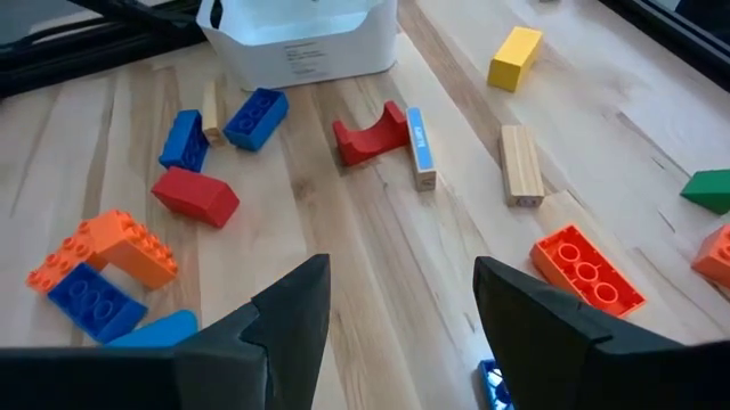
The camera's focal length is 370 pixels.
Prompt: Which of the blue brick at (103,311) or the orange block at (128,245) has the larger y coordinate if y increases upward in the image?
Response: the orange block

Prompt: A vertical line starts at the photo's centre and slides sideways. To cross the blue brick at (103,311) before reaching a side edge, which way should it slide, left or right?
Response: left

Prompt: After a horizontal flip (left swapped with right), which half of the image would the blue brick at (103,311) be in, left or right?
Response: right

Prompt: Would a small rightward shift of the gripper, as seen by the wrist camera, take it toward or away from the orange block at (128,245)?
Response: away from

